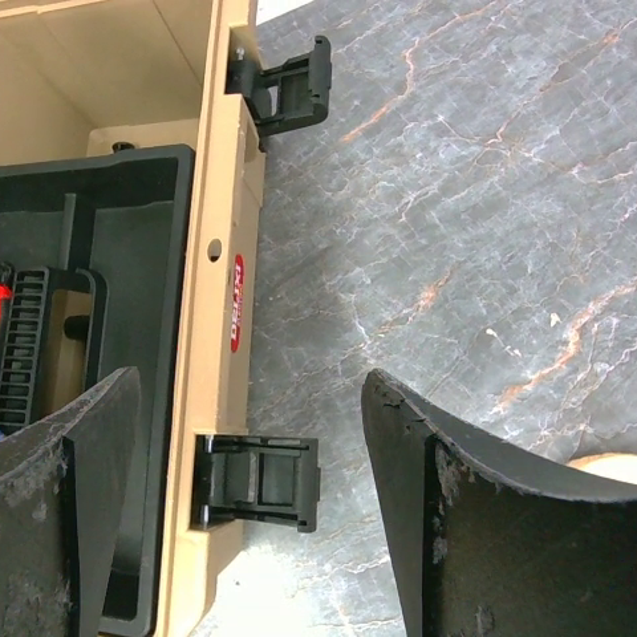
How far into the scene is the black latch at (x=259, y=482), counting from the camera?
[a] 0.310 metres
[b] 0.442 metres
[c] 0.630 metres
[a]
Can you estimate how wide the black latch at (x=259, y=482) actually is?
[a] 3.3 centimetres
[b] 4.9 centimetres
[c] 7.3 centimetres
[b]
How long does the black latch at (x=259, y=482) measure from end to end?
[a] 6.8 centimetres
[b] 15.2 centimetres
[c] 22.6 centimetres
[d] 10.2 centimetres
[a]
